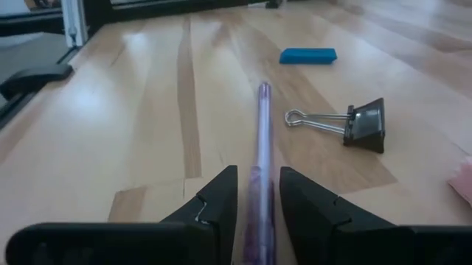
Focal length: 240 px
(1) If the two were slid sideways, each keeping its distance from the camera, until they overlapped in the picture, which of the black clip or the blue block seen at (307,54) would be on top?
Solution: the black clip
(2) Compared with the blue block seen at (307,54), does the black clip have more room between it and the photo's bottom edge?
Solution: no
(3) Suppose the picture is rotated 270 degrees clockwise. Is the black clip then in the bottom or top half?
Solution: top
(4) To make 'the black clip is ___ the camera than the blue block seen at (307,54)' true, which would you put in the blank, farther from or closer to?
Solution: closer to
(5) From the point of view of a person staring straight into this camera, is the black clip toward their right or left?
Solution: left
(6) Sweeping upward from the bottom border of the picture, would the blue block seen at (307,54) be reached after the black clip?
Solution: yes
